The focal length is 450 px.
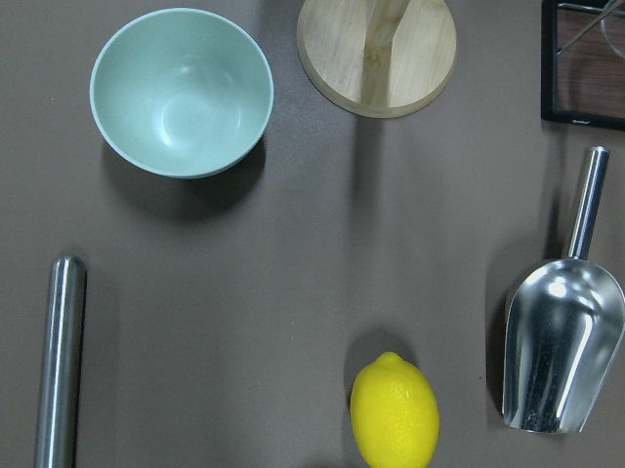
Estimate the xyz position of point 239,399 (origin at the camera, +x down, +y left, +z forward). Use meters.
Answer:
(0.133, 0.059, 0.360)

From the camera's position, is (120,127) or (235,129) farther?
(235,129)

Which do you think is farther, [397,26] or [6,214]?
[397,26]

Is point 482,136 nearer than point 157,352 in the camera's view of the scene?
No

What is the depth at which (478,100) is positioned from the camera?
423 mm

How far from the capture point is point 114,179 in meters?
0.377

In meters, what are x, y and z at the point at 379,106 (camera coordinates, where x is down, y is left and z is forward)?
(-0.112, -0.059, 0.402)

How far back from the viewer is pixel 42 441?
1.048 feet

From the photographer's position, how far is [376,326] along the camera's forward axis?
0.380 metres

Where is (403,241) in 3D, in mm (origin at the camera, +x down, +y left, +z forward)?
(8, -79, 395)

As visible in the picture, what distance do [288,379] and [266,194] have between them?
15.5cm

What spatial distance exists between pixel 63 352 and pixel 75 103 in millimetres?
206

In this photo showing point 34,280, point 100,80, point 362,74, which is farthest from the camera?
point 362,74

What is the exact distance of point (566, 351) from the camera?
365 millimetres

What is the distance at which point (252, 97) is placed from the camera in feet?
1.197

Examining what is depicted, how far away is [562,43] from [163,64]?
368 mm

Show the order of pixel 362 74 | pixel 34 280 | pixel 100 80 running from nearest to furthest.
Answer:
pixel 100 80, pixel 34 280, pixel 362 74

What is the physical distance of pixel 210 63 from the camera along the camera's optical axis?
0.377 meters

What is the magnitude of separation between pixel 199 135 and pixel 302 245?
5.03 inches

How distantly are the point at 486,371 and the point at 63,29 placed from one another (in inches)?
18.52

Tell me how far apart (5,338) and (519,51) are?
51.6 centimetres

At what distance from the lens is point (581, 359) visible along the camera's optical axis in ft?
1.194

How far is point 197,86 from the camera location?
38.5 centimetres
